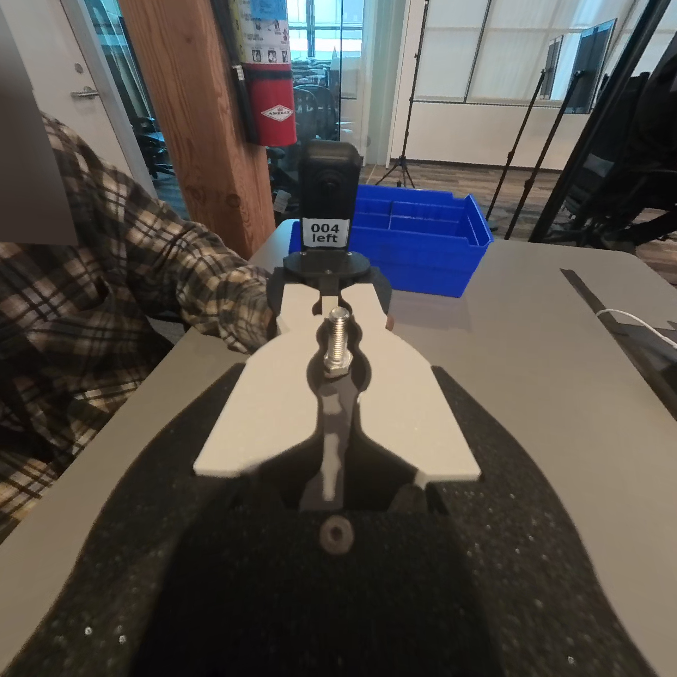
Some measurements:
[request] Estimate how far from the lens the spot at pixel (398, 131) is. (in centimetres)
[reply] It's roughly 400.7 centimetres from the lens.
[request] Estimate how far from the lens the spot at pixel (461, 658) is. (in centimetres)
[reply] It's roughly 3.7 centimetres from the lens.
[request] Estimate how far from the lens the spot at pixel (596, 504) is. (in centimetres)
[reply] It's roughly 24.2 centimetres from the lens.
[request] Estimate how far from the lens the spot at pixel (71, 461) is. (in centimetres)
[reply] It's roughly 28.2 centimetres from the lens.
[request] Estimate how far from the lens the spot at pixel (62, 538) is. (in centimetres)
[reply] It's roughly 21.5 centimetres from the lens.
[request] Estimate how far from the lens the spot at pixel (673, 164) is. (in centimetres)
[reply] It's roughly 160.5 centimetres from the lens.
